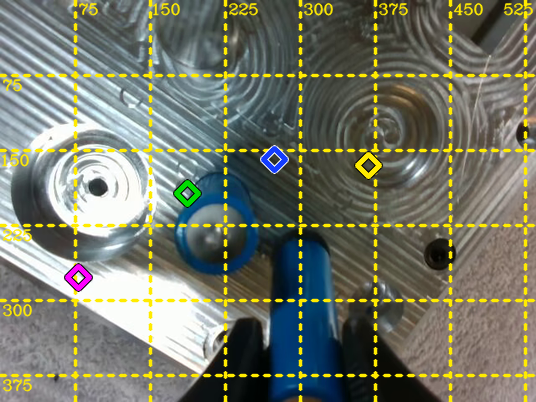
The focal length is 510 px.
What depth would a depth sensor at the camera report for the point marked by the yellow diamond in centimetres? 15.7 cm
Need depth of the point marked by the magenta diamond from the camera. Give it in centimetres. 15.4 cm
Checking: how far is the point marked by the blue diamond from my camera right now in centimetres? 15.3 cm
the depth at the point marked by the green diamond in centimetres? 15.2 cm
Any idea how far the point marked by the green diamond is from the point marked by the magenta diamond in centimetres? 4.1 cm
